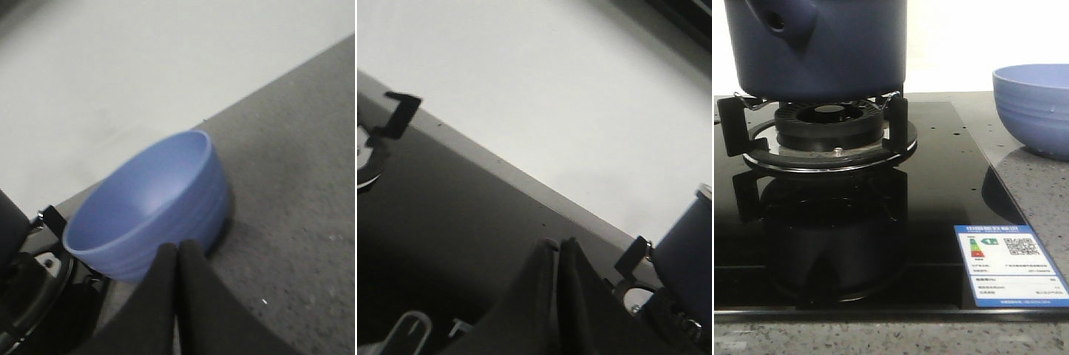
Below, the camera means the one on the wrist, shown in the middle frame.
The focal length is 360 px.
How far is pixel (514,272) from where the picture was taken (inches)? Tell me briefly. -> The camera is separated from pixel (514,272) by 13.3 inches.
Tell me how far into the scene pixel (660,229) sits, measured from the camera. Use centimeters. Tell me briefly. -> In this image, the depth of pixel (660,229) is roughly 62.1 centimeters.
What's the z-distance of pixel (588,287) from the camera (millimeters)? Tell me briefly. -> Seen from the camera, pixel (588,287) lies at a depth of 84 millimeters.
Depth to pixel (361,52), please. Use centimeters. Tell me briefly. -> Pixel (361,52) sits 53.1 centimeters from the camera.
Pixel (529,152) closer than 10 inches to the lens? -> no
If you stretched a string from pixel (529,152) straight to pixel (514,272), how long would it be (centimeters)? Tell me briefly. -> The distance from pixel (529,152) to pixel (514,272) is 27.1 centimeters.
